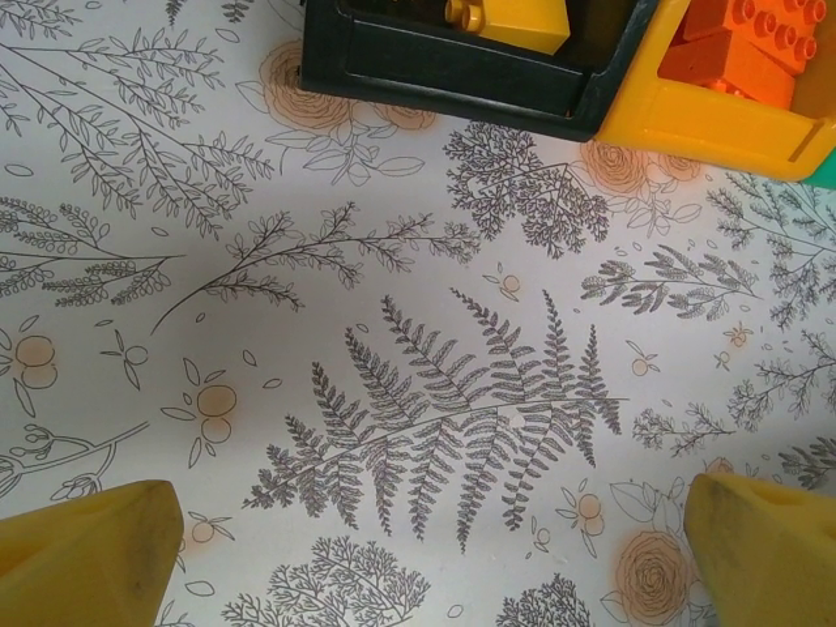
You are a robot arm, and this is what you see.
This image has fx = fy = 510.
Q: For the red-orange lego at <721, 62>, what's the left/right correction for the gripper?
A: right by 124 millimetres
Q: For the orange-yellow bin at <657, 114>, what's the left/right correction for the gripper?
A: right by 94 millimetres
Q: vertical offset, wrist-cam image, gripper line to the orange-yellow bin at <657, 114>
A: up by 55 millimetres
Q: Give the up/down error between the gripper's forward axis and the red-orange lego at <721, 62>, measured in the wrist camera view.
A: up by 75 millimetres
